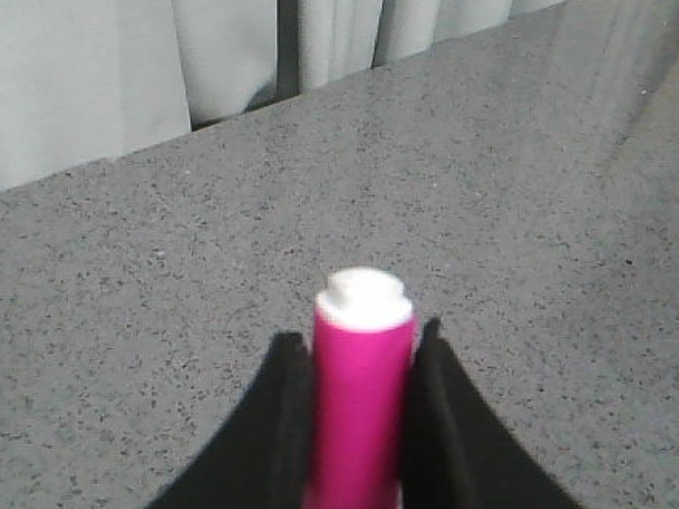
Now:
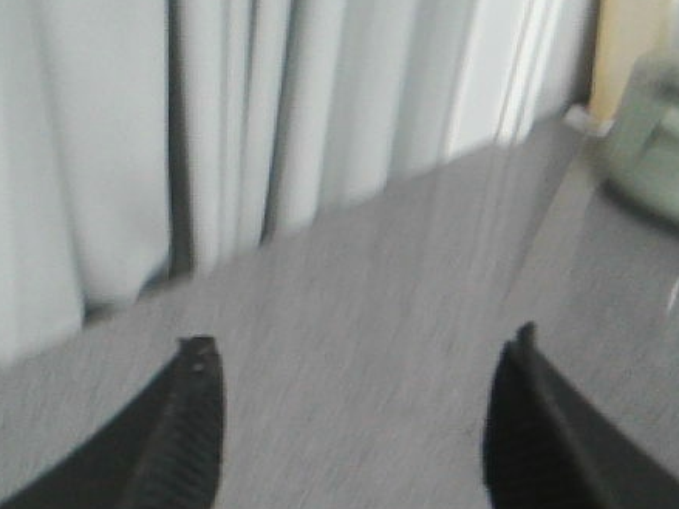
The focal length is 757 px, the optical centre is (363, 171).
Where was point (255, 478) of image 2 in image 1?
hidden
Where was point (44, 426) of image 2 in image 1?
[154, 221]
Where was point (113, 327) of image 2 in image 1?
[221, 134]
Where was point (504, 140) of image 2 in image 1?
out of view
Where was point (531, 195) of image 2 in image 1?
[669, 40]
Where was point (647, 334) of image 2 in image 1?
out of view
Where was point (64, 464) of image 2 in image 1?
on the gripper
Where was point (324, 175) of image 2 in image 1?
[440, 1]
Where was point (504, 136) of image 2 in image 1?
out of view
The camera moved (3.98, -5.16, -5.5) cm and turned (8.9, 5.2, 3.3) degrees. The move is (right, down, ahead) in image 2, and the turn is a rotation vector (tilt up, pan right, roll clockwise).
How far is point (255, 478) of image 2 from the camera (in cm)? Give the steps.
Same point in image 1: hidden, so can't triangulate
Depth ~ 43.1 cm
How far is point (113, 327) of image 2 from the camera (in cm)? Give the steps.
Same point in image 1: (221, 134)
Lens distortion: small
Corrected for the turn = (221, 134) rotated by (-8.9, -5.2, -3.3) degrees = (149, 263)
Parallax in y = 263 - 327 = -64 px
Pixels from centre = 263 - 171 = 92 px
Depth = (focal length * move down - pixels from centre * move ahead) / parallax = (757 * (-5.16) - 92 * (-5.5)) / (-64) = (-3906.12 - (-506)) / (-64) = -3400.12 / (-64) = 53.1 cm
